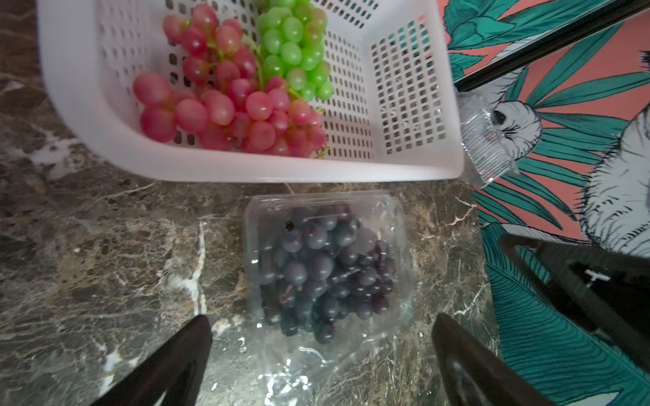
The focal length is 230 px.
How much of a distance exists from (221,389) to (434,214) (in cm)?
40.6

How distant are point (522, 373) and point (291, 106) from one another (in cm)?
80.3

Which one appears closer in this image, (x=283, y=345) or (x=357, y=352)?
(x=283, y=345)

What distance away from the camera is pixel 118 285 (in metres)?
0.156

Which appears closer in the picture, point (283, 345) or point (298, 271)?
point (298, 271)

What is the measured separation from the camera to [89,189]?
154mm

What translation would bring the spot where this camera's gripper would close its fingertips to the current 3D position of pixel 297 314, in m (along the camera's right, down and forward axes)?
(-0.018, 0.037, 0.087)

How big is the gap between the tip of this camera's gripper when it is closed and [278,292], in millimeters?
91

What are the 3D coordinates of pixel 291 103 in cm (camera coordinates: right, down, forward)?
(-2.3, -7.2, 18.7)

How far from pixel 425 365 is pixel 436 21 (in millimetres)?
459

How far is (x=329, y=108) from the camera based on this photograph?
0.970 ft

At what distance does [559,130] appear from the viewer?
1.673 ft

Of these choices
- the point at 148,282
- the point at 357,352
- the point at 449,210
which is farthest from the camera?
the point at 449,210

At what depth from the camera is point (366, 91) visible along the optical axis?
0.349m

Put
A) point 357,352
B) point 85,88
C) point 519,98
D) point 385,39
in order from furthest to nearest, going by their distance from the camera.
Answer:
point 519,98 > point 385,39 > point 357,352 > point 85,88

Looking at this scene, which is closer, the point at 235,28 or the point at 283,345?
the point at 235,28

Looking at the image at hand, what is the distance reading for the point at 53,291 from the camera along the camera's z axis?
138 millimetres

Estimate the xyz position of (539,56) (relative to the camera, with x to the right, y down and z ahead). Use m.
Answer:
(0.511, -0.305, 0.528)

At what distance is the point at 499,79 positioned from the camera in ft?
1.952

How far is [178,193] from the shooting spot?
0.185 metres

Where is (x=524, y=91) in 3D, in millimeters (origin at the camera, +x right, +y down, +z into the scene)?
(503, -241, 556)

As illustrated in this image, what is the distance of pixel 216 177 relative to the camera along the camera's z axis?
0.343 feet

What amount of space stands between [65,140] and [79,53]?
0.107 metres

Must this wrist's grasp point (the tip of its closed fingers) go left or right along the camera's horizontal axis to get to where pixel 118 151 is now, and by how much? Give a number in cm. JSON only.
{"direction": "left", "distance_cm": 7.4}

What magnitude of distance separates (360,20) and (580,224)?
60.1cm

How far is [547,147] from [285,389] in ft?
2.291

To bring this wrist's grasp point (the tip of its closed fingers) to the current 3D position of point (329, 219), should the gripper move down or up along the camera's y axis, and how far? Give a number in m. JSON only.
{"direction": "up", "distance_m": 0.034}
